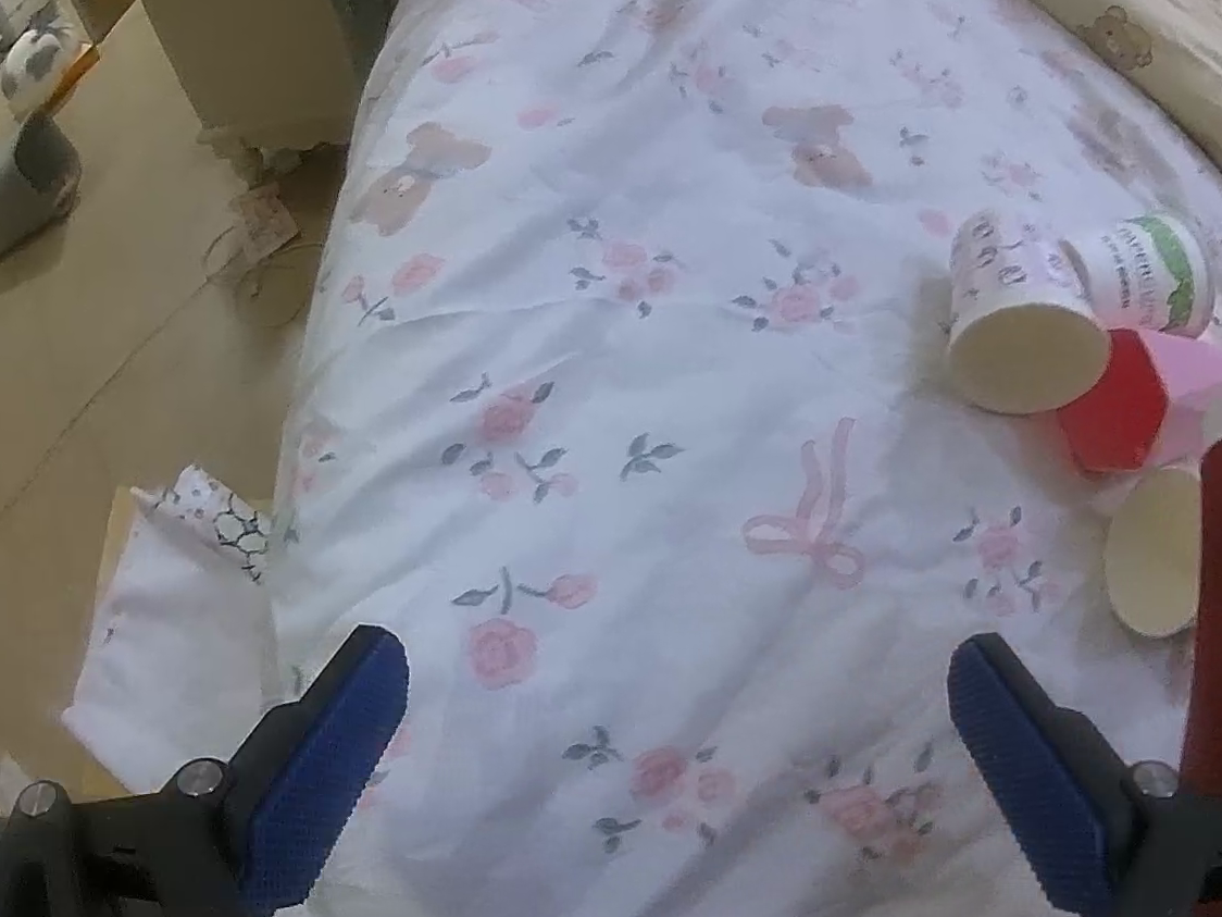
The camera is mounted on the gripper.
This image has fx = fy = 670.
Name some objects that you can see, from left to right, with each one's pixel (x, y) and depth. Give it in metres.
white paper cup: [1026, 337], 0.232 m
white paper cup: [1150, 271], 0.246 m
white paper cup: [1152, 547], 0.228 m

